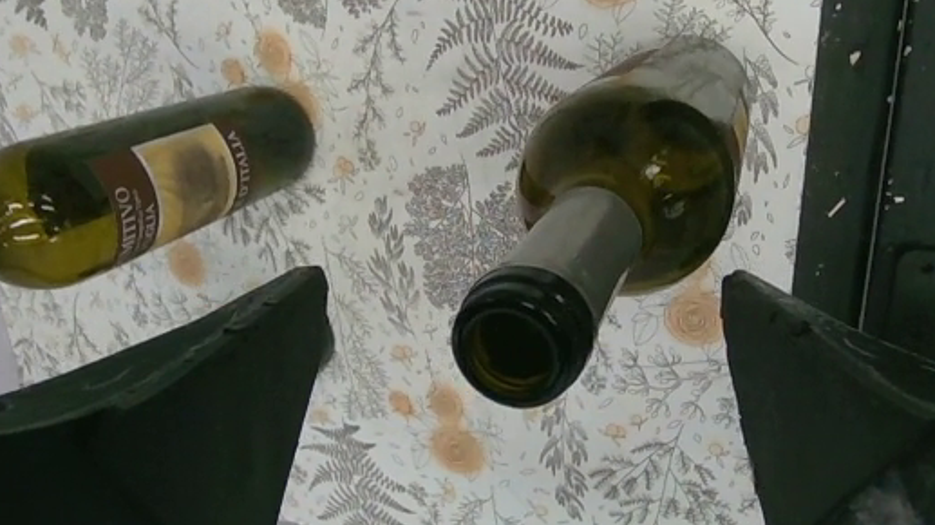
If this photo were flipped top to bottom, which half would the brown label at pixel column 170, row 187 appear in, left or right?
left
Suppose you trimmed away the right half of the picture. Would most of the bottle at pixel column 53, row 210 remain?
yes
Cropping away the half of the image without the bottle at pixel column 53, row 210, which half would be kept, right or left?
left
